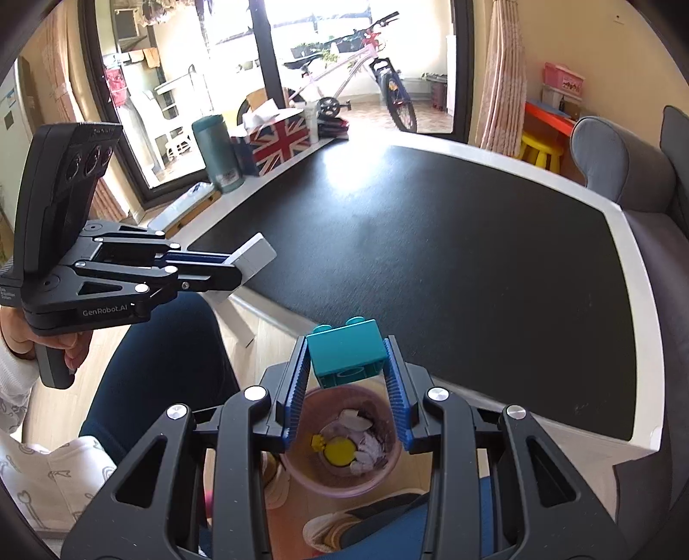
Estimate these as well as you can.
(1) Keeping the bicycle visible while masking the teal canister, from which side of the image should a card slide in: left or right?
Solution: Left.
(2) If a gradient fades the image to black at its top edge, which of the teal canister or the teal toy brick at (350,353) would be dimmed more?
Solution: The teal canister.
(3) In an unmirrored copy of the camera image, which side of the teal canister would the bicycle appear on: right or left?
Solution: Right.
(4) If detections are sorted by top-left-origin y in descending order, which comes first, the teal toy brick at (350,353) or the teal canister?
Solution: The teal toy brick.
